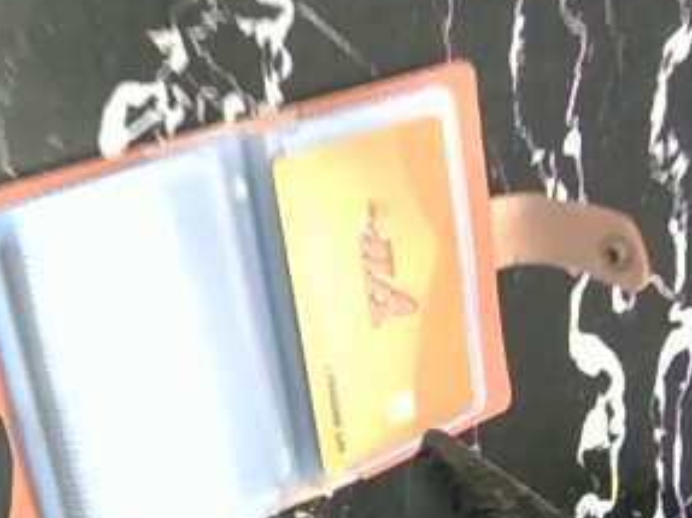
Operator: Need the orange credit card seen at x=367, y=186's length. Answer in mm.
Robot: ~86 millimetres.
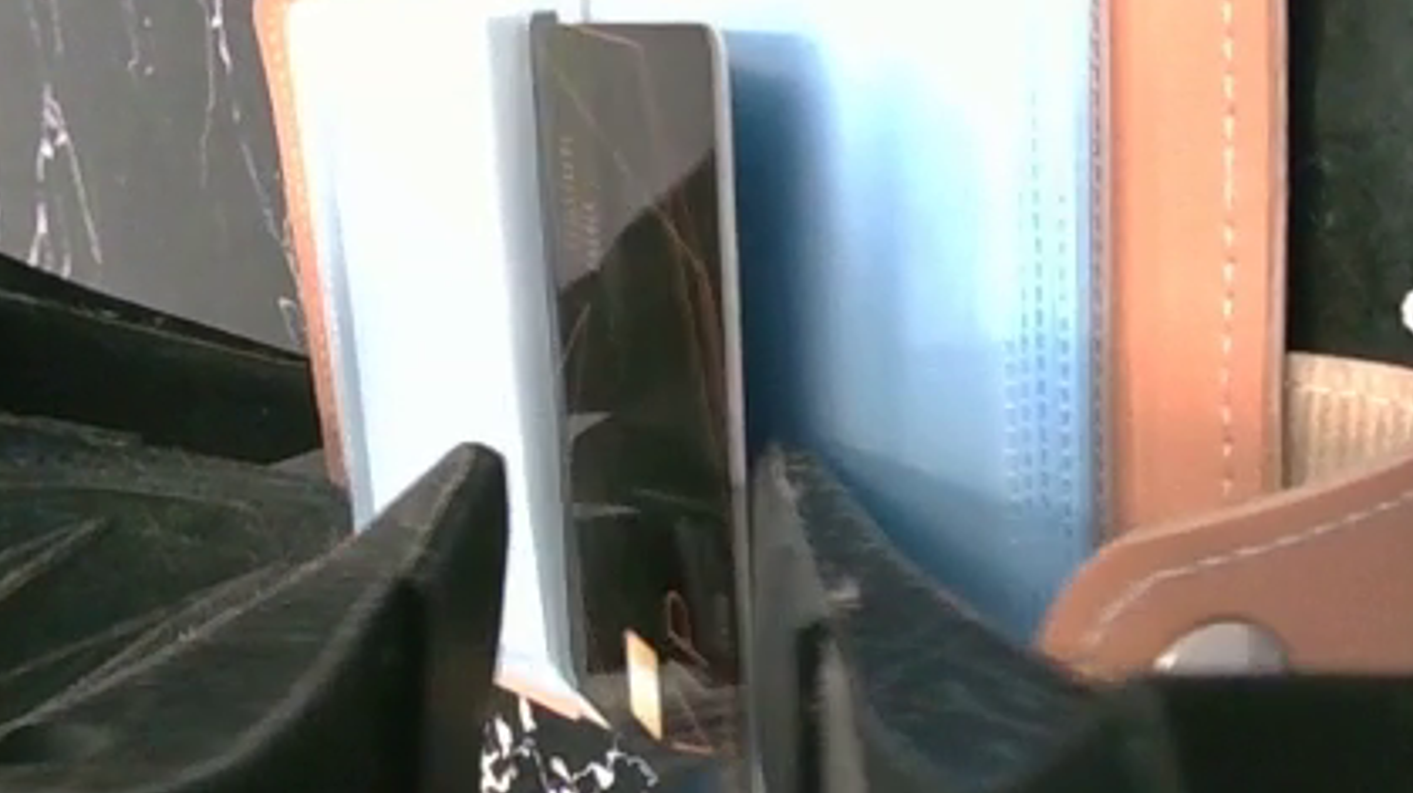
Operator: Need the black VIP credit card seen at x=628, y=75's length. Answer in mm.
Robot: ~78 millimetres.
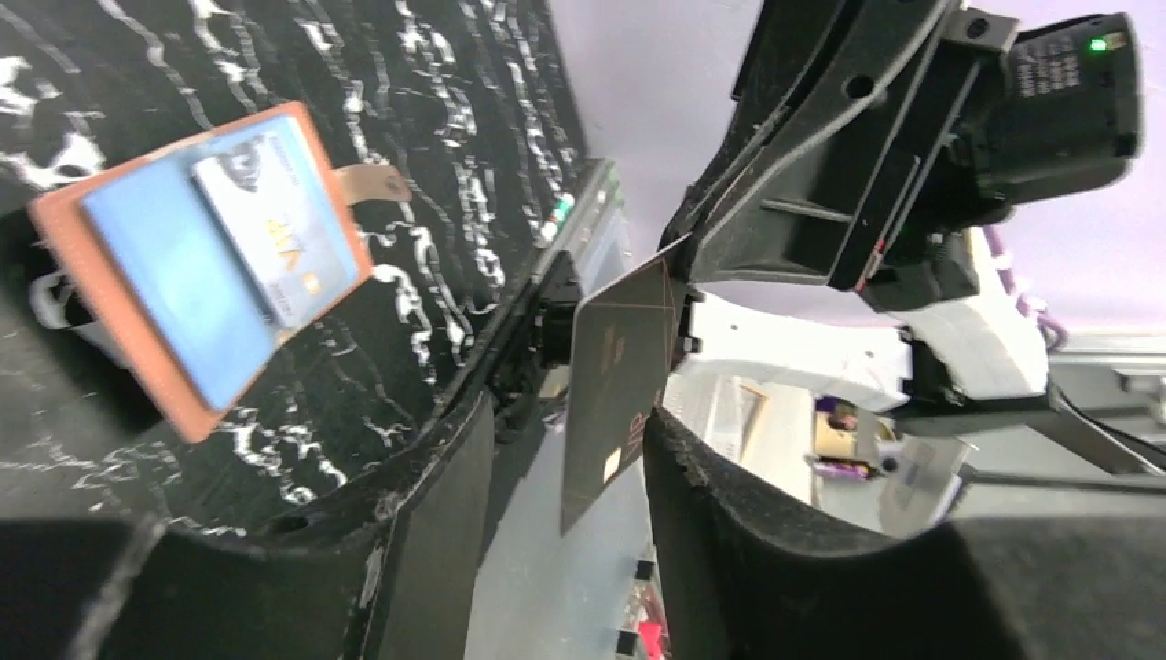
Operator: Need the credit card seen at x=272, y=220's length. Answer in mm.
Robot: ~87 millimetres.
